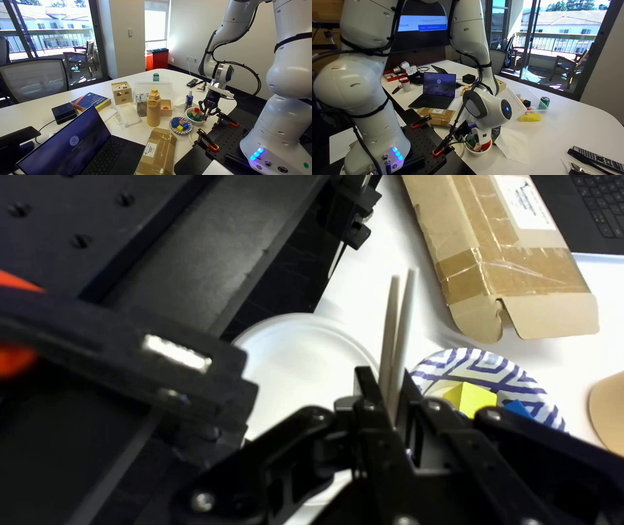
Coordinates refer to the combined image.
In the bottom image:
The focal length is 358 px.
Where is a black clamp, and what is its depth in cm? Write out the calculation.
Pixel: (195, 360)
Edges: (35, 293), (245, 423)
Size in pixels = √((245 - 35)² + (423 - 293)²) = 247 px
Real size ≈ 6.4 cm
Depth = focal length · real size / size in pixels = 358 · 6.4 / 247 = 9.3 cm
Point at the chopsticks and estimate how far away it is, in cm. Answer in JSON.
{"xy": [401, 320], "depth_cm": 14.9}
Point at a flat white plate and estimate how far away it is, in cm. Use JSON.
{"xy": [298, 364], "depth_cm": 30.0}
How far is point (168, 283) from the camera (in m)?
0.15
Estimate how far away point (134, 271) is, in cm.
14.6
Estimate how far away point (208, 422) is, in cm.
10.4
